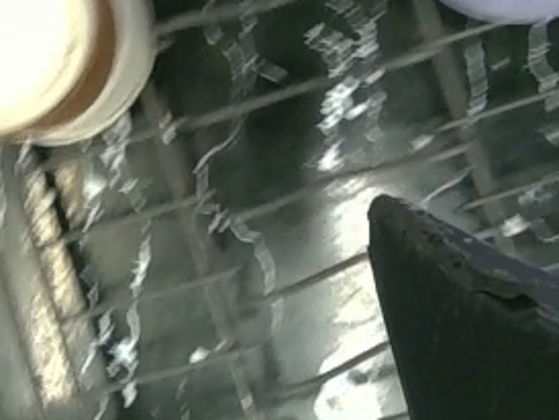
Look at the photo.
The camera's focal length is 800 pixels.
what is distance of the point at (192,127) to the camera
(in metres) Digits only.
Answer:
0.325
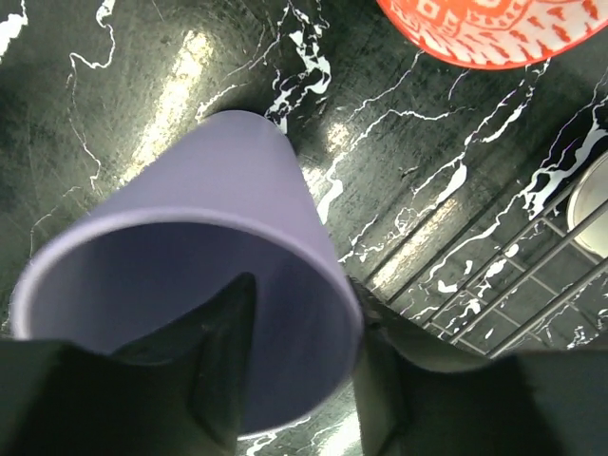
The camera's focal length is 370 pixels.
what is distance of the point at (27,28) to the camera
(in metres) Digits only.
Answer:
0.169
